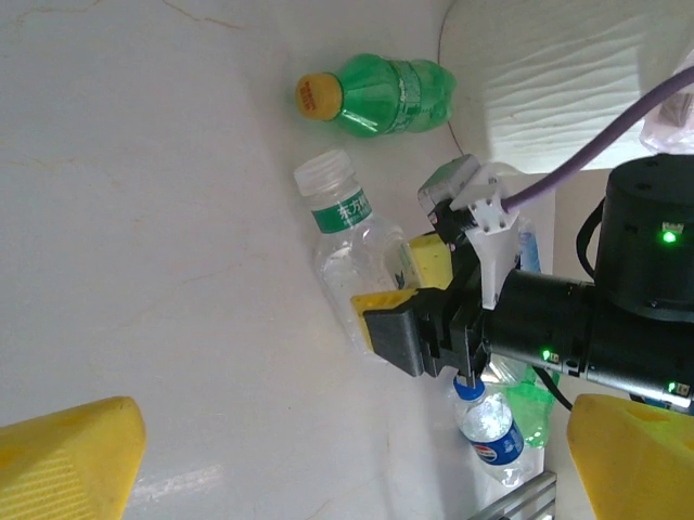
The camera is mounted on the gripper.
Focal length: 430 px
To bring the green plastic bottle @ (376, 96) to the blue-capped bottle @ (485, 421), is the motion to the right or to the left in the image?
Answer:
right
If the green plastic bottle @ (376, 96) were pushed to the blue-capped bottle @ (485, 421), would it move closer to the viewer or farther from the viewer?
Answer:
farther
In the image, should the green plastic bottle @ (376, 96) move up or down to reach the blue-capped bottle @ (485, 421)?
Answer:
down
